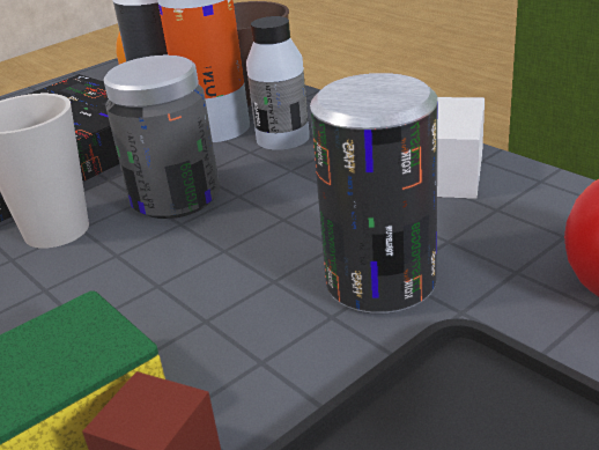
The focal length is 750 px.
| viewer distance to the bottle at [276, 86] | 594 millimeters |
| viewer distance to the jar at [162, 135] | 503 millimeters |
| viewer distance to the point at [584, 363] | 379 millimeters |
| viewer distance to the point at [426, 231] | 406 millimeters |
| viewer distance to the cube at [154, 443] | 308 millimeters |
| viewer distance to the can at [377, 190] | 381 millimeters |
